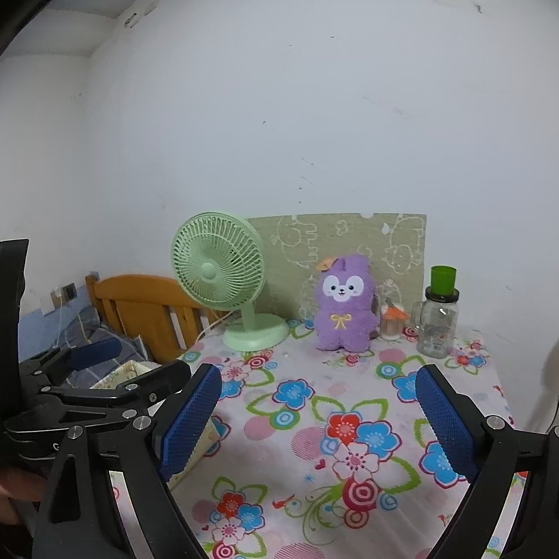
(1) Which direction, right or left, gets the green cap at pixel [443, 276] over to the green desk fan at pixel [218, 262]? Return JSON.
Solution: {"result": "left"}
(2) Would you say the purple plush toy at pixel [345, 319] is narrower than 20 cm? Return JSON.
Solution: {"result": true}
(3) The purple plush toy at pixel [345, 319] is the destination. Which way should the green cap at pixel [443, 276] be pushed: left or right? Return JSON.
Solution: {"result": "left"}
